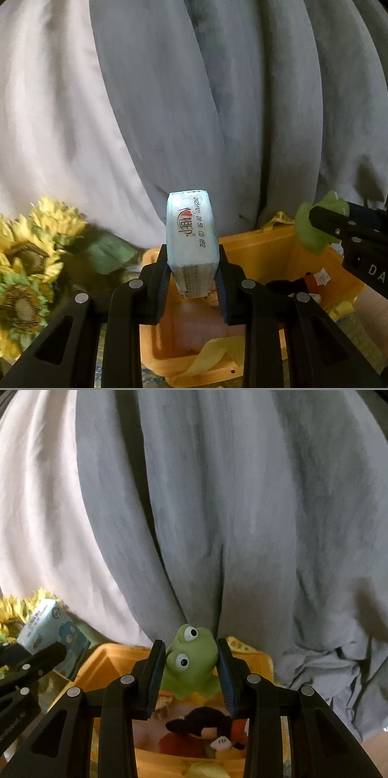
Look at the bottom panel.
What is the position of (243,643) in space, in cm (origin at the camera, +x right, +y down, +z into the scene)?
(7.7, 9.2, 26.8)

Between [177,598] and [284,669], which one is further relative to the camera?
[284,669]

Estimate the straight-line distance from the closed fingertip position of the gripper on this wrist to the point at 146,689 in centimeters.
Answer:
6.1

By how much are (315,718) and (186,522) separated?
0.772 feet

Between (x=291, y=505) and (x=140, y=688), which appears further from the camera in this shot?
(x=291, y=505)

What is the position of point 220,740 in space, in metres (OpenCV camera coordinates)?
(0.034, 0.188, 0.161)

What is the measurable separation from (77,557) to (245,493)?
1.064 ft

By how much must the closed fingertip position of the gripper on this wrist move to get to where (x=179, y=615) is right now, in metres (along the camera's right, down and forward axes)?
(-0.021, 0.005, 0.161)

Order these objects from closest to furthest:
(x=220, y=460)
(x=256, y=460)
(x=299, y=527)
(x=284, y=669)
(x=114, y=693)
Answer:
(x=114, y=693), (x=256, y=460), (x=220, y=460), (x=299, y=527), (x=284, y=669)

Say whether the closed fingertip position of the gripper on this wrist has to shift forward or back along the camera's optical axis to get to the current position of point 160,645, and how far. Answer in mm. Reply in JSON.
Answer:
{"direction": "back", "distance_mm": 22}

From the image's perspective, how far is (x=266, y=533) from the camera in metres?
0.20

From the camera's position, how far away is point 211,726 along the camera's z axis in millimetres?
197

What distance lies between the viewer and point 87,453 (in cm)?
21.4

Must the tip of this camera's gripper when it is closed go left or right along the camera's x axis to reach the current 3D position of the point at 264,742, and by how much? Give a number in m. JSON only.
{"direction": "right", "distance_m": 0.025}

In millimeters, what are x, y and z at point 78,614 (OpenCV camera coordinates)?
(-241, 61, 326)

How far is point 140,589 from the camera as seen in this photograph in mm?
265

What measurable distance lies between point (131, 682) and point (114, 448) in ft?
0.86

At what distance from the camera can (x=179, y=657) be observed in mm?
97

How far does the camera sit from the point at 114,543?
244 millimetres

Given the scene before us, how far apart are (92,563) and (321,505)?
42.5 centimetres

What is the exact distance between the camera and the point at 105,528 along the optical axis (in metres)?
0.24

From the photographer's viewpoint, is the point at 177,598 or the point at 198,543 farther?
the point at 177,598

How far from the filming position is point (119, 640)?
370 mm

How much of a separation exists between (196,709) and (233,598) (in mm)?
183

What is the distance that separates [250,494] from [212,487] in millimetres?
57

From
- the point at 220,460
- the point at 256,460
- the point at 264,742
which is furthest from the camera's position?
the point at 220,460

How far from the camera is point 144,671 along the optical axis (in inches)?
3.16
